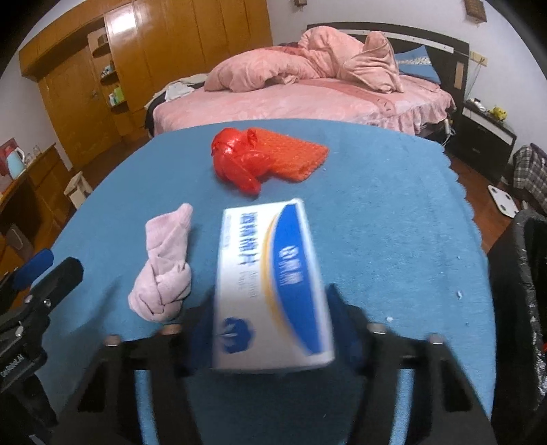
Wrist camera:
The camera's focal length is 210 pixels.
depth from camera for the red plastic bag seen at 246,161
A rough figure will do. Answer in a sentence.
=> From where the picture was taken, the red plastic bag seen at 246,161 is about 18 cm away.
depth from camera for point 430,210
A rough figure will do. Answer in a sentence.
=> From where the picture was taken, point 430,210 is about 16 cm away.
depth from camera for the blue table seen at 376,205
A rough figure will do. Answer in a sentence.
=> From where the picture was taken, the blue table seen at 376,205 is about 17 cm away.
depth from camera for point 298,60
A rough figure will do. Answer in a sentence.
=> From where the picture was taken, point 298,60 is about 79 cm away.
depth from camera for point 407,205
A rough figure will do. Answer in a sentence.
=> From where the picture was taken, point 407,205 is about 17 cm away.
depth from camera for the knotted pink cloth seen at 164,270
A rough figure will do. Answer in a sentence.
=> From where the picture was taken, the knotted pink cloth seen at 164,270 is about 12 cm away.
